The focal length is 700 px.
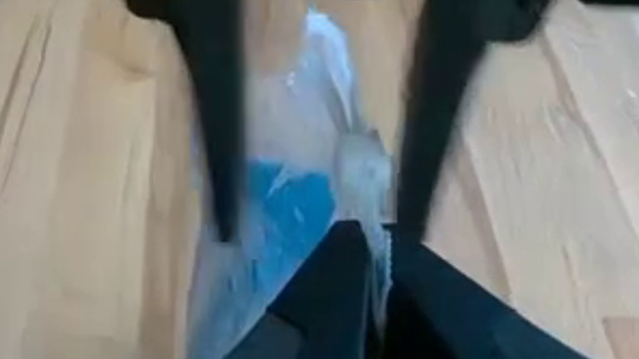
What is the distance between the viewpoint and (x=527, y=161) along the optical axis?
1.349 ft

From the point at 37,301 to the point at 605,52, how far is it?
1.332ft

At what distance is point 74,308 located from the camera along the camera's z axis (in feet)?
0.972

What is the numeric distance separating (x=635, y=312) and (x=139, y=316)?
245 millimetres

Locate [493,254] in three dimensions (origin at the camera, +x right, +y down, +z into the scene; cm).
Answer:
(8.9, 3.8, 36.4)

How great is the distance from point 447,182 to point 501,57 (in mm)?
127

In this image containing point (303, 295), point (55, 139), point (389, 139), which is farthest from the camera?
point (389, 139)

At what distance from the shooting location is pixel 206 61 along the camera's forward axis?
13.9 cm

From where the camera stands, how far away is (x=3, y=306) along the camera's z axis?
11.39 inches

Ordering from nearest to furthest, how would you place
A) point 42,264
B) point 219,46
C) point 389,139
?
point 219,46 → point 42,264 → point 389,139

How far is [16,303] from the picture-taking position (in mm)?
291

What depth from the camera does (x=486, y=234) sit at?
37.0cm

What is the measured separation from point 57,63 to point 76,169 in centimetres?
7.5

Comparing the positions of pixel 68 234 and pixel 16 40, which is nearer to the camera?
pixel 68 234

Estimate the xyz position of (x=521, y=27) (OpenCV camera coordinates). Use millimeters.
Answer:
(44, -33, 152)

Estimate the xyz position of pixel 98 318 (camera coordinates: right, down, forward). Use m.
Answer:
(-0.093, 0.058, 0.296)

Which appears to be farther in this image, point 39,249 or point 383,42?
point 383,42

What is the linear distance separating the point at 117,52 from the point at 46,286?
150 millimetres

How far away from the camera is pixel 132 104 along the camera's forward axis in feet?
1.220

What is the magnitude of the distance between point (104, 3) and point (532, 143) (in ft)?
0.890

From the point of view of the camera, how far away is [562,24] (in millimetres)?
506

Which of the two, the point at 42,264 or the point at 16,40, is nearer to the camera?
the point at 42,264

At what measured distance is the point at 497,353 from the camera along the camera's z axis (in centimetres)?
6.7
